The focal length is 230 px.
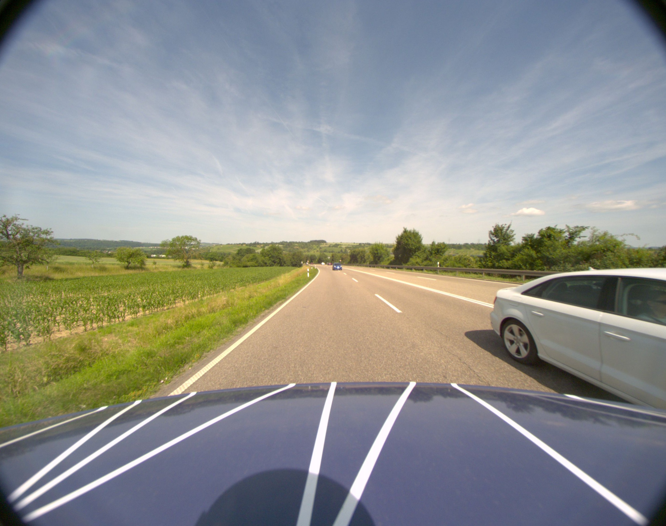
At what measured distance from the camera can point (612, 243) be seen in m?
13.4

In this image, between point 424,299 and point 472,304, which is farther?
point 424,299

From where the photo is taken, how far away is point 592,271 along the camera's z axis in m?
13.3

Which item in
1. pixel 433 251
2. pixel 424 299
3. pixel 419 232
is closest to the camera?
pixel 424 299

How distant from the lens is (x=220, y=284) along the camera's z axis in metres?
21.0

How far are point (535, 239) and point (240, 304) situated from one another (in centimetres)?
2144

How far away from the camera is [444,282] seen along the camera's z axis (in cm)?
1737

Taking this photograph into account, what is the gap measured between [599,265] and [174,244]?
90.2m

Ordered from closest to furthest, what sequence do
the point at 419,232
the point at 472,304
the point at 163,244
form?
1. the point at 472,304
2. the point at 419,232
3. the point at 163,244

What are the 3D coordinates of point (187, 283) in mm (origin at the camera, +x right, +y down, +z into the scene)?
(-14900, 1861, 23718)

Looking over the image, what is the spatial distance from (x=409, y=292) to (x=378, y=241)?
58747mm

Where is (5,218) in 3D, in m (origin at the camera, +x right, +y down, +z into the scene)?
(-30.68, -4.40, 21.82)

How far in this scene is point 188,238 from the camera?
2925 inches

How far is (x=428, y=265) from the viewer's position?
3432 cm

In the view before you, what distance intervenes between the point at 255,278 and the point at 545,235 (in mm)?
30204

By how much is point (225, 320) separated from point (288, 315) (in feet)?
6.09

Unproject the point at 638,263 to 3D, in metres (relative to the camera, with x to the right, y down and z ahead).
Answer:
(14.71, -0.11, 11.32)

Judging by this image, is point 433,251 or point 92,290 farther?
point 433,251

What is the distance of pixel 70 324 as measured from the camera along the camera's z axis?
26.3ft

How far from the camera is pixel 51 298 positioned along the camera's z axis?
1322 cm

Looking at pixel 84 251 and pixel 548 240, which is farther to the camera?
pixel 84 251

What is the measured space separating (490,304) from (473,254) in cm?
2720

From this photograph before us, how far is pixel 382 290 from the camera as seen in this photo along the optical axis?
44.0ft
